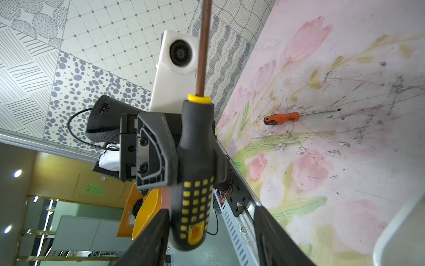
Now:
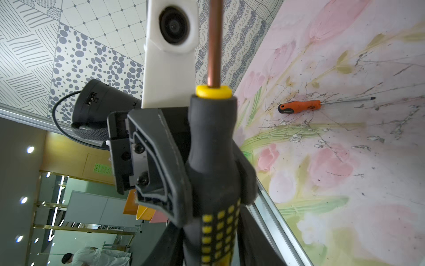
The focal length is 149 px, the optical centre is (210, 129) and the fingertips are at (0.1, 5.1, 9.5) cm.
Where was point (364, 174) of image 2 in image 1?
[337, 175]
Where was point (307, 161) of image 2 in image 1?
[291, 168]
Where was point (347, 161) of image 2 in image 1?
[323, 165]
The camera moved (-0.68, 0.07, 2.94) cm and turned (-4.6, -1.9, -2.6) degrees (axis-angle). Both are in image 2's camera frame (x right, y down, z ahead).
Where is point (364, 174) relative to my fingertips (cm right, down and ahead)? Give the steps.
Match in image 1: (337, 175)
Lens distortion: small
With the camera's turn undone = (337, 175) rotated by (4.6, 1.9, 2.6) degrees = (341, 169)
Shift in x = 341 - 364 = -23 px
Pixels from centre = 341 - 210 = 131 px
Depth = (focal length × move right - pixels from centre × move ahead) / shift = (149 × (-0.68) - 131 × 2.94) / (-23) = (-101.32 - 385.14) / (-23) = -486.46 / (-23) = 21.2 cm
Right of the camera ≈ 22.0 cm
Down from the camera ≈ 5.9 cm
From the fingertips = (right, down, depth) - fingertips = (22.0, 5.9, 21.2) - (0.1, 5.1, 9.5) = (21.9, 0.8, 11.7) cm
Would the fingertips close on that exact spot? no
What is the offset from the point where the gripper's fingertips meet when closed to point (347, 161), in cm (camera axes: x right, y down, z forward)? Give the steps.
Match in image 1: (323, 165)
Lens distortion: small
With the camera's turn undone = (323, 165) rotated by (4.6, 1.9, 2.6) degrees = (327, 159)
Shift in x = 327 - 347 = -20 px
Pixels from centre = 327 - 210 = 117 px
Depth = (focal length × move right - pixels from centre × move ahead) / shift = (149 × (-0.68) - 117 × 2.94) / (-20) = (-101.32 - 343.98) / (-20) = -445.3 / (-20) = 22.3 cm
Right of the camera ≈ 20.7 cm
Down from the camera ≈ 4.4 cm
From the fingertips = (right, down, depth) - fingertips = (20.7, 4.4, 22.3) - (0.1, 5.1, 9.5) = (20.6, -0.7, 12.8) cm
Would the fingertips close on that exact spot? no
